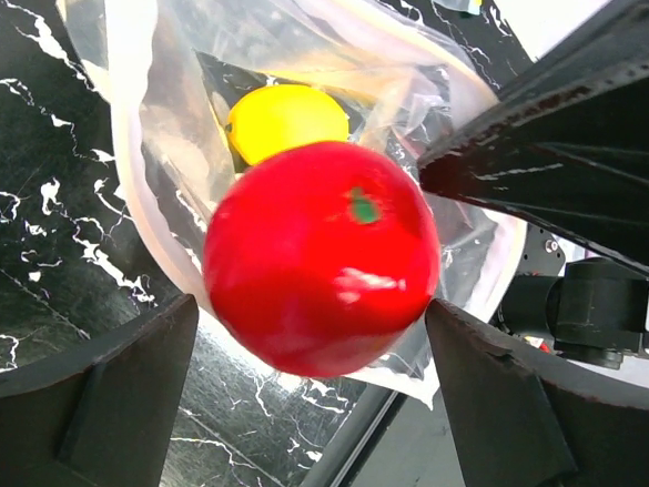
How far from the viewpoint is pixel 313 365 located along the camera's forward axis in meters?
0.135

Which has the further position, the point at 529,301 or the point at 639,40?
the point at 529,301

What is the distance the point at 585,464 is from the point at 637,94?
0.063 m

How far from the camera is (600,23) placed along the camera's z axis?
8.6 cm

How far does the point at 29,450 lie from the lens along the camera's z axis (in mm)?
65

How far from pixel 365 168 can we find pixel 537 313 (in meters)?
0.341

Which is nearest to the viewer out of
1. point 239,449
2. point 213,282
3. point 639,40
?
point 639,40

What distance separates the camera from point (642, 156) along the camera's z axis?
8.8cm

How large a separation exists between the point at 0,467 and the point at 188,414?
27.3 centimetres

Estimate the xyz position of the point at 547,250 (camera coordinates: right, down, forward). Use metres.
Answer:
(0.252, 0.008, 0.490)

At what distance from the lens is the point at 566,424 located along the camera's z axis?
0.066 metres

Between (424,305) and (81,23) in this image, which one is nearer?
(424,305)

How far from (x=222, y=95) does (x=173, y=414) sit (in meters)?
0.244

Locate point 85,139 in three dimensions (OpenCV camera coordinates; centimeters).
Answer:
(-16.2, -7.1, 29.0)

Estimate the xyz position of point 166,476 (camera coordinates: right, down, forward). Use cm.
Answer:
(-11.3, 16.7, 30.2)

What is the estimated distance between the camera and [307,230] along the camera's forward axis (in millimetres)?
120

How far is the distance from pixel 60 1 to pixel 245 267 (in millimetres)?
279

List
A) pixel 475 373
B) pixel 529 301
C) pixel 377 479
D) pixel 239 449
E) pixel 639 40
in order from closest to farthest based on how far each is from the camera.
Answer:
1. pixel 639 40
2. pixel 475 373
3. pixel 239 449
4. pixel 377 479
5. pixel 529 301

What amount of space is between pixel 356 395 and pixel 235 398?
109 millimetres

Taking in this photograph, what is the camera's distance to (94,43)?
0.293 metres

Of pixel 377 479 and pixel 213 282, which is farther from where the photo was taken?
pixel 377 479

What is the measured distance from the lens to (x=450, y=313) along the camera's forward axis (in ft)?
0.419

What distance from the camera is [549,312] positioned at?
0.391m
